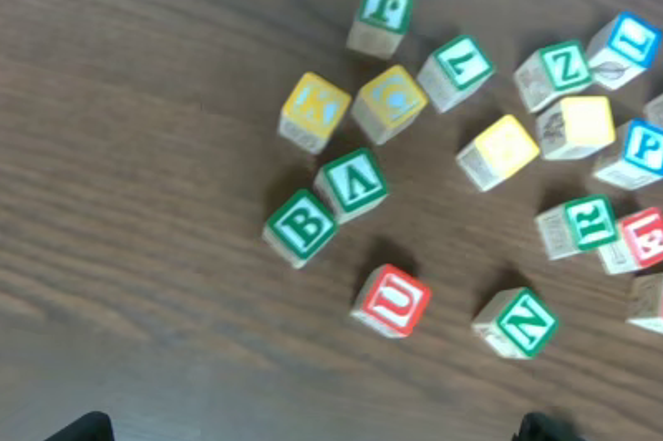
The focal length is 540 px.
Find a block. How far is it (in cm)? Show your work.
Pixel: (503, 148)
Edges: (481, 133), (513, 173)
Apparent span = √((513 - 481)² + (173 - 133)²) = 51 px
True span ≈ 3.0 cm
Distance from the camera = focal length × true span / apparent span = 540 × 3.0 / 51 = 31.8 cm
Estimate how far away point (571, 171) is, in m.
0.35
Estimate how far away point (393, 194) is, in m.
0.33
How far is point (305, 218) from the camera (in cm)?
29.4
